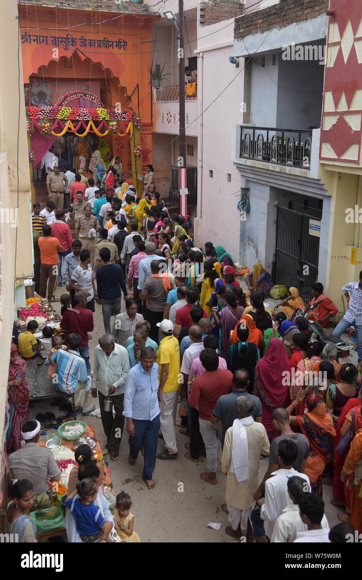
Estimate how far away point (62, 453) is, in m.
5.516
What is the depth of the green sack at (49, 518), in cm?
475.4
